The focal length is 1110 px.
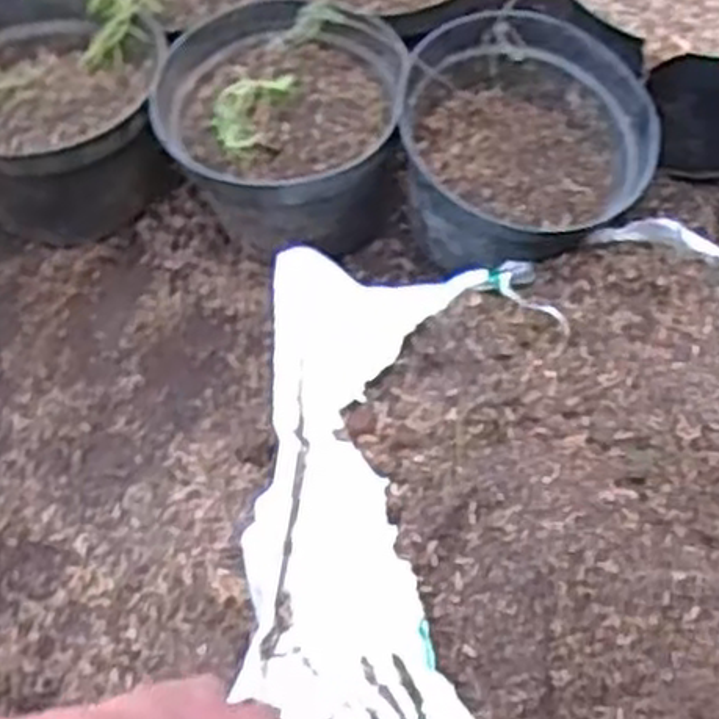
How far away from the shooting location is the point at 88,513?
70.0cm

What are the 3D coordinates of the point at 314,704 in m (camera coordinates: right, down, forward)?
(-0.022, 0.171, 0.552)

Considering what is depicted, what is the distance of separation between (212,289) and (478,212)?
0.207 meters

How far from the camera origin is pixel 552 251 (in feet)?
2.416

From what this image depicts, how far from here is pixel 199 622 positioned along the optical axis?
0.647 metres

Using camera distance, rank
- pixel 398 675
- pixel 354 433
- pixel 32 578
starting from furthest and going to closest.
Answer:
pixel 32 578
pixel 354 433
pixel 398 675

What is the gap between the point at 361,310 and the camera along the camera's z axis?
2.347 feet

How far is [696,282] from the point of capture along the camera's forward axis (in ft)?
2.357

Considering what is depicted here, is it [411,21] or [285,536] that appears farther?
[411,21]

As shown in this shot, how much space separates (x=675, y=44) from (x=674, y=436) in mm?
256

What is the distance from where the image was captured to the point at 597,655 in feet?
1.805

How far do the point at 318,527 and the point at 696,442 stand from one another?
22.5 cm

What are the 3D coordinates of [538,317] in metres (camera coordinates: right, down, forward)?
(0.114, -0.027, 0.704)

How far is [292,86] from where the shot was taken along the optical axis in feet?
2.537

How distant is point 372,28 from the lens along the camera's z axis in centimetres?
75.1

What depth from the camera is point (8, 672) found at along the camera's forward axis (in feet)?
2.084

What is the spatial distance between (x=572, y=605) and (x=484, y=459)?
9.4 cm

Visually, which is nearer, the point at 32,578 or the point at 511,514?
the point at 511,514

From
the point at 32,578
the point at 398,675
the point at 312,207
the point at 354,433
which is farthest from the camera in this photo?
the point at 312,207

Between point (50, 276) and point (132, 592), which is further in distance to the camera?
point (50, 276)

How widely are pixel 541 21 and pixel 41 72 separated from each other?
35.9cm

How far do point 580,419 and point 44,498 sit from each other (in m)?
0.335

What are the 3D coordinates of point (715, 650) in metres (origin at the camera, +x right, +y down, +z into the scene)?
(0.193, 0.158, 0.592)
